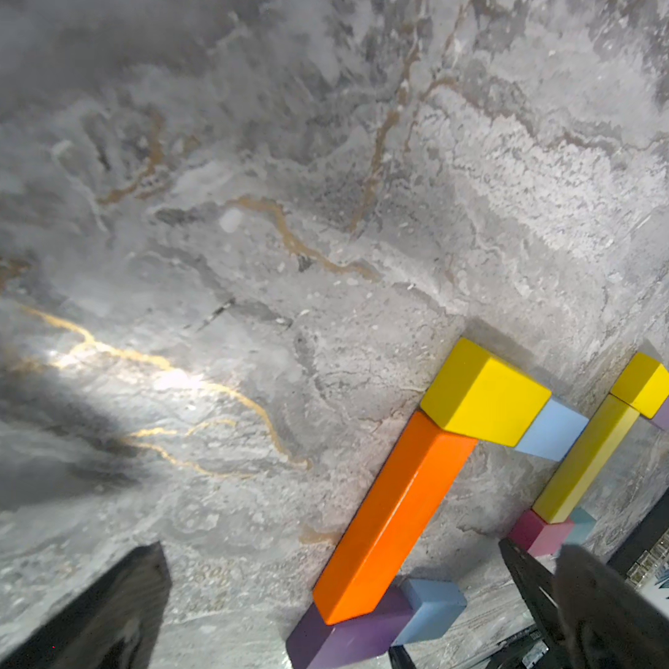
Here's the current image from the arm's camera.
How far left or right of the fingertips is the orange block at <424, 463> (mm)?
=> right: 24 mm
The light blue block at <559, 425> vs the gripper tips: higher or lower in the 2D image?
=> higher
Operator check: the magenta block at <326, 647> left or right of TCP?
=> left
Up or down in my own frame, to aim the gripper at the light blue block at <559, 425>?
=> down
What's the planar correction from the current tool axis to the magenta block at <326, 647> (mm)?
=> left: 14 mm; down: 99 mm
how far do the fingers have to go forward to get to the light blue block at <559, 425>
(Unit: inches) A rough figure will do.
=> 4 in
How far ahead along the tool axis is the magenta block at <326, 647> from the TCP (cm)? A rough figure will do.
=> 4 cm
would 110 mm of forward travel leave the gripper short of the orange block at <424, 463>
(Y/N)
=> N
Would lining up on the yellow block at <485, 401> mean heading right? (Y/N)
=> Y
